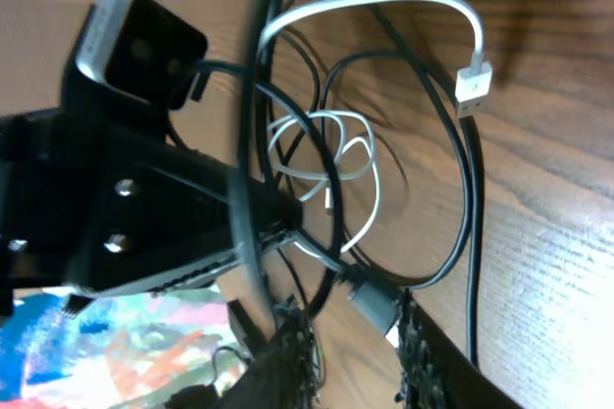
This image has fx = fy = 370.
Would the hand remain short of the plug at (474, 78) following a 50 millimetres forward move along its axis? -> yes
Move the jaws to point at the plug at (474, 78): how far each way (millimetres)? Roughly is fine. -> Shift 61 millimetres right and 53 millimetres up.
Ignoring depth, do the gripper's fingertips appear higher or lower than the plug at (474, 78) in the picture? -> The gripper's fingertips are lower in the picture.
